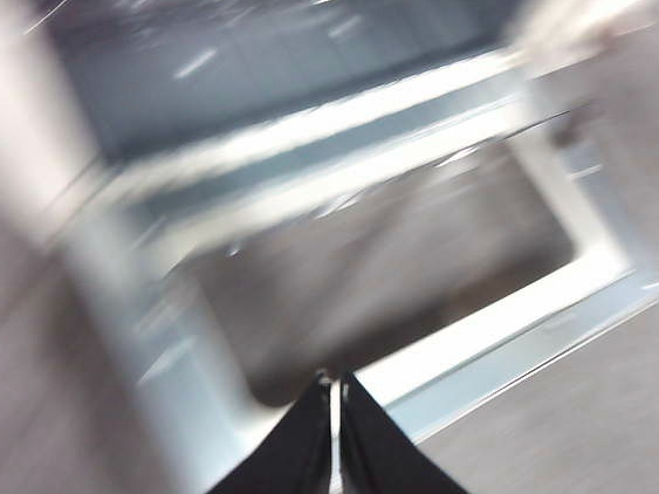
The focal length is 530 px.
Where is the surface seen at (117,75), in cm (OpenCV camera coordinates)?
(-12.1, -9.8, 30.9)

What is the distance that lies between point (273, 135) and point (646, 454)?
295 millimetres

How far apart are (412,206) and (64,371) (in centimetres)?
21.4

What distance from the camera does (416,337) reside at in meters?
0.306

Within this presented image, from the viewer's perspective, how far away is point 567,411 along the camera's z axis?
0.314 meters

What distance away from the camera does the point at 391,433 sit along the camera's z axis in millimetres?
88

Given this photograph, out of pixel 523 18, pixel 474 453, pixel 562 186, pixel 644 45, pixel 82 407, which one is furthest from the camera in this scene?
pixel 644 45

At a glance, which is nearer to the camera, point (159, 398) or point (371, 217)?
point (159, 398)

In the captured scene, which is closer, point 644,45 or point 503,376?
point 503,376

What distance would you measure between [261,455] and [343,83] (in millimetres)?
291

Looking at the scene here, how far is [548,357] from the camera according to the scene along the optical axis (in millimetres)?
275

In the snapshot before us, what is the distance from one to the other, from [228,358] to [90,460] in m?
0.078

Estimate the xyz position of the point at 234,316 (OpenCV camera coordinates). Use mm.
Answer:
(-51, 38, 288)

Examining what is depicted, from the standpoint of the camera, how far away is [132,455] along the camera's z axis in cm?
25.7

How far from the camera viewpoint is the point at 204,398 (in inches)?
10.67

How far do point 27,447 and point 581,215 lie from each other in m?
0.350

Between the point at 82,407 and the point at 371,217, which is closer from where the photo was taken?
the point at 82,407

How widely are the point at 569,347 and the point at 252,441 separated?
171 millimetres

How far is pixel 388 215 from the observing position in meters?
0.328

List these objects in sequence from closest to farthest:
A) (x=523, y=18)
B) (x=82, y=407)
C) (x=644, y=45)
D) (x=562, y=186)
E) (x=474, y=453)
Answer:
(x=82, y=407) < (x=474, y=453) < (x=523, y=18) < (x=562, y=186) < (x=644, y=45)

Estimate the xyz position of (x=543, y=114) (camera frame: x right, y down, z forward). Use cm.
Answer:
(15.3, -9.5, 38.2)

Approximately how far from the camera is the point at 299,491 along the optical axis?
0.073m

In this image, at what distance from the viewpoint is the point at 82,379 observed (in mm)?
263
